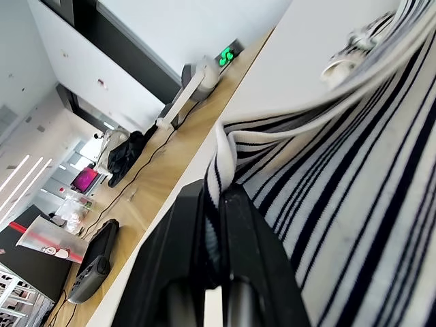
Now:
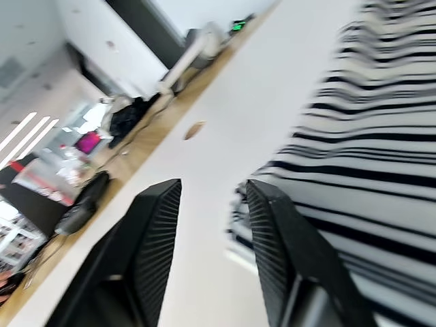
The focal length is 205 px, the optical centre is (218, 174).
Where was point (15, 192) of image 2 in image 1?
[17, 254]
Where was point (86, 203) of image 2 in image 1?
[97, 265]
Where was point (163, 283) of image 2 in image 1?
on the gripper
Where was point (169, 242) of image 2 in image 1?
on the gripper
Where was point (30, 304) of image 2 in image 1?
out of view
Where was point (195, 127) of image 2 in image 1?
hidden
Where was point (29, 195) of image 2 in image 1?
[32, 254]
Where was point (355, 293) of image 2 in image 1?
on the gripper
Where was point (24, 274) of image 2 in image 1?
out of view
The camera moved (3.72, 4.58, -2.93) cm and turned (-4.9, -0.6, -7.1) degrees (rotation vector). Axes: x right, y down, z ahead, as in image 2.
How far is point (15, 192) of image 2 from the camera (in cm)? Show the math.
Same point in image 1: (17, 254)
Lens distortion: small
Without the rotation = (17, 254) rotated by (4.9, 0.6, 7.1) degrees = (19, 210)
Disparity in y = 210 - 192 = 18 px
Pixels from centre = 210 - 174 = 36 px
Depth = (focal length · move down - pixels from centre · move ahead) / disparity = (205 · 4.58 - 36 · (-2.93)) / 18 = (938.9 - (-105.48)) / 18 = 1044.38 / 18 = 58.0 cm
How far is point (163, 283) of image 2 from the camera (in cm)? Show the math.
Same point in image 1: it moves with the camera, so can't triangulate
Estimated depth ≈ 7.6 cm
